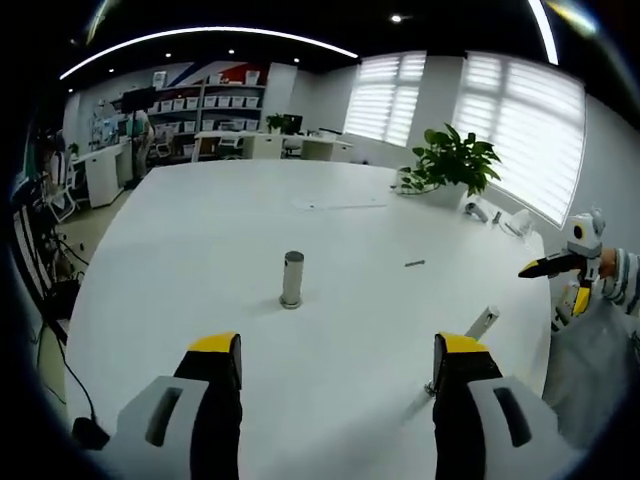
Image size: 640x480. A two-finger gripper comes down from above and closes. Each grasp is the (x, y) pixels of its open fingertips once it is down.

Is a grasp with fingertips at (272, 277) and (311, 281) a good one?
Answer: Yes

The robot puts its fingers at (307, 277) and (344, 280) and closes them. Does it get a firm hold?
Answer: No

